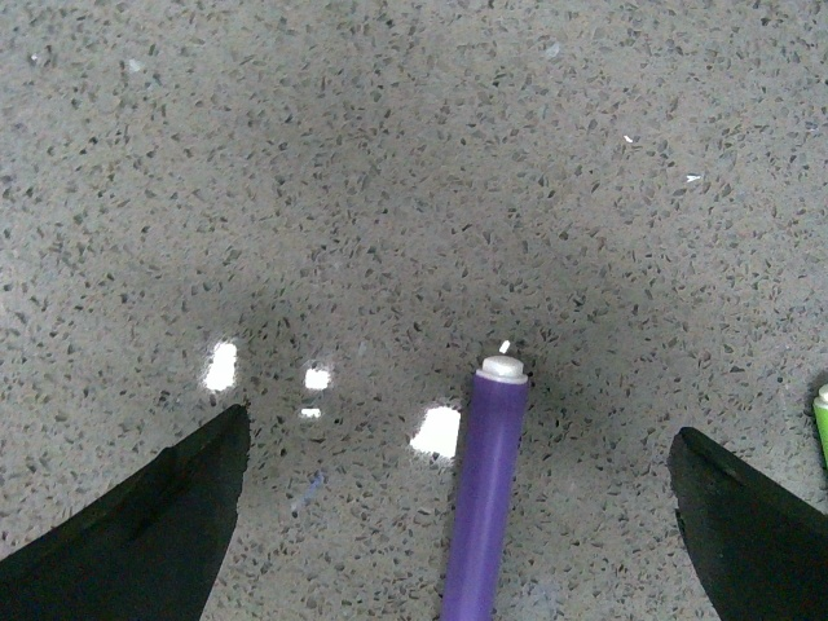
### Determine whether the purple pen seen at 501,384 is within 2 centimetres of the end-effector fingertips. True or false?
false

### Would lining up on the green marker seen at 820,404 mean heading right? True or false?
true

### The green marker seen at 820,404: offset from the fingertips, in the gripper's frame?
right by 11.7 centimetres, down by 3.3 centimetres, forward by 4.6 centimetres

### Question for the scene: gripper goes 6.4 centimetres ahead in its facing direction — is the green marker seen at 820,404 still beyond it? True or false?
false

